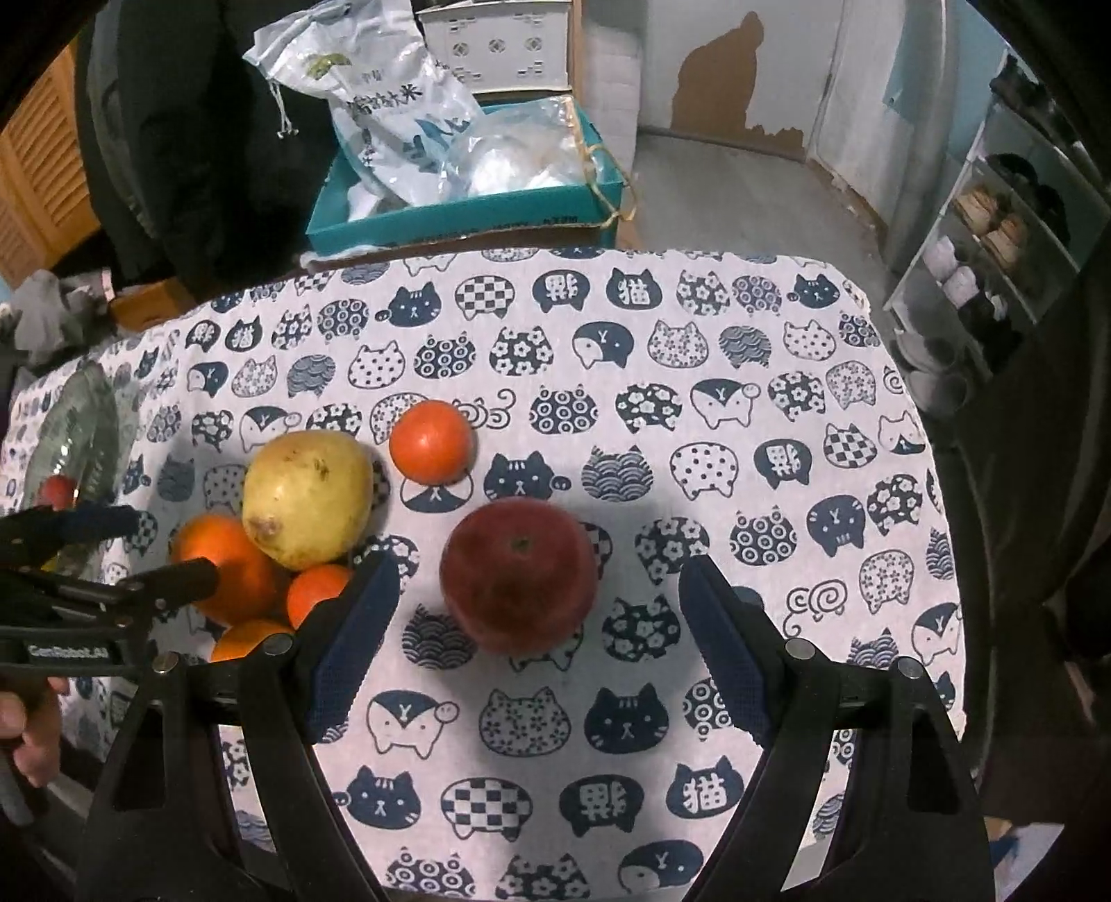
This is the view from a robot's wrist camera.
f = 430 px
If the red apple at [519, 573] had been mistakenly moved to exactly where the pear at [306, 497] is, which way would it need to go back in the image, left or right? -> Right.
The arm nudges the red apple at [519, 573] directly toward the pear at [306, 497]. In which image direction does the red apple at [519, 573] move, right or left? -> Left.
